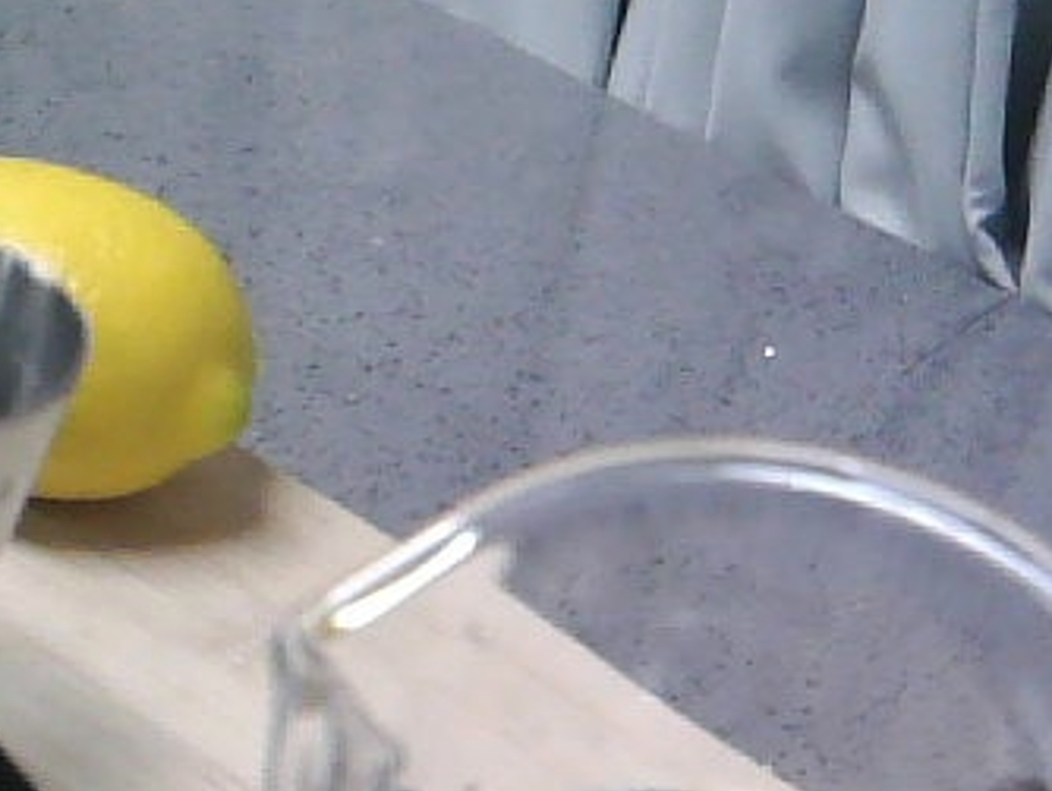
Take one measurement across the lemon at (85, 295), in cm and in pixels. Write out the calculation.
True span ≈ 6.8 cm
Endpoints: (10, 158), (181, 467)
Span in the image = √((181 - 10)² + (467 - 158)²) = 353 px
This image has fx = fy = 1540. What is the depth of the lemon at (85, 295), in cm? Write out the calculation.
Depth = focal length × true span / span in the image = 1540 × 6.8 / 353 = 29.7 cm
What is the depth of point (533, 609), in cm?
9.9
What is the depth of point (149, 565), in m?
0.312
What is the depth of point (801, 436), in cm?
47.1
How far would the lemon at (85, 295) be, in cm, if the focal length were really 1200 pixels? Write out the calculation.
Depth = focal length × true span / span in the image = 1200 × 6.8 / 353 = 23.1 cm
